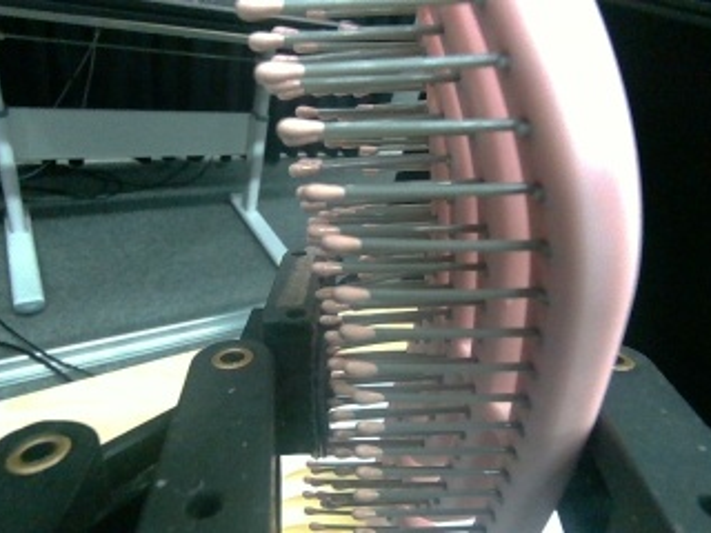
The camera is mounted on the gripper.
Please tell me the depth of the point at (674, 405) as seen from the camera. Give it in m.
0.07
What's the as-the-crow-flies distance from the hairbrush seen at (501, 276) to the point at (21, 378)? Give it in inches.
51
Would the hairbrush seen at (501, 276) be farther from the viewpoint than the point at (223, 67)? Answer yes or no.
no
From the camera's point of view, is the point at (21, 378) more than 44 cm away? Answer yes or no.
yes
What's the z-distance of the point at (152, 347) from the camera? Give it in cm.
122
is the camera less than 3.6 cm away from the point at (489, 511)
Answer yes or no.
no
